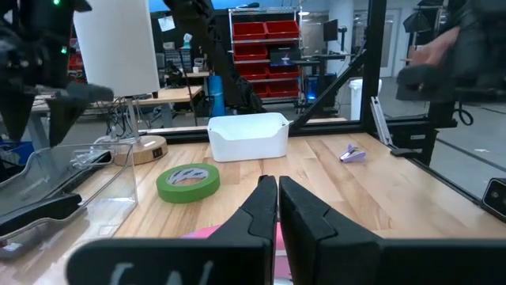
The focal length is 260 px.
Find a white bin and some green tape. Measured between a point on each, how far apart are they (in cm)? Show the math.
White bin: at (231, 130), depth ≈ 70.3 cm
Green tape: at (175, 193), depth ≈ 45.0 cm
Difference across the image ≈ 14.7 cm
Depth difference = 70.3 - 45.0 = 25.3 cm
Total distance = √(difference across the image² + depth difference²) = √(14.7² + 25.3²) = 29.3 cm
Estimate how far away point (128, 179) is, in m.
0.55
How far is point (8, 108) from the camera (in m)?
0.34
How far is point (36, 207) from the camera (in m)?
0.37
